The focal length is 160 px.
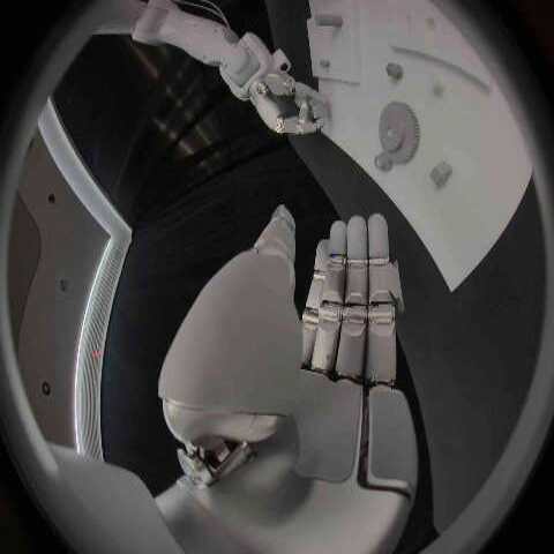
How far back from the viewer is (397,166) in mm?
152

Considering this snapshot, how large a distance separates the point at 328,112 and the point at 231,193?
40.73 inches

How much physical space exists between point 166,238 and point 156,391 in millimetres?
932

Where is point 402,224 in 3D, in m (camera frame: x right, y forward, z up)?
(0.179, 0.184, 0.061)

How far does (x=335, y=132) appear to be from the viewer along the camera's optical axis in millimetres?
272

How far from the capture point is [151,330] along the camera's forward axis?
2.363 ft

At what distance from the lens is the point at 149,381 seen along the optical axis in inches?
23.11

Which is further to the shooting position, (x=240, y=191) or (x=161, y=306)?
(x=240, y=191)

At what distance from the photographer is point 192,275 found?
2.775 feet

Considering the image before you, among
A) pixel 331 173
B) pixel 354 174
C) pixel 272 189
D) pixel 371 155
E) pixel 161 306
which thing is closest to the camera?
pixel 371 155

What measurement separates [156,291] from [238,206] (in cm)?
73.8

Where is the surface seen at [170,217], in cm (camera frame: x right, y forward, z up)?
(-101.4, 120.0, 43.8)

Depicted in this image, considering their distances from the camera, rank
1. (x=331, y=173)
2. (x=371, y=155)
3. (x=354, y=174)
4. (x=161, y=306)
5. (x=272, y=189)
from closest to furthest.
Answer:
(x=371, y=155) < (x=354, y=174) < (x=331, y=173) < (x=161, y=306) < (x=272, y=189)

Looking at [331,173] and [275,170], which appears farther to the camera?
[275,170]

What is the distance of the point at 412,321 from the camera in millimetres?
204

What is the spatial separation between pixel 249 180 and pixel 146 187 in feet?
3.82

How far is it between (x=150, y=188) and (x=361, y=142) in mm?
1907

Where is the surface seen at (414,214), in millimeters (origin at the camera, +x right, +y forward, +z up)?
(173, 150, 64)

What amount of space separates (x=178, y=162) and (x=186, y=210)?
1.644 feet

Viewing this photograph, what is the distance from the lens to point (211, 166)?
134.5 cm

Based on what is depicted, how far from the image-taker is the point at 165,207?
1.32 meters

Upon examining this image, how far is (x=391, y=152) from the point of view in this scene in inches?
5.36

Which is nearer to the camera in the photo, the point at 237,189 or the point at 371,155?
the point at 371,155
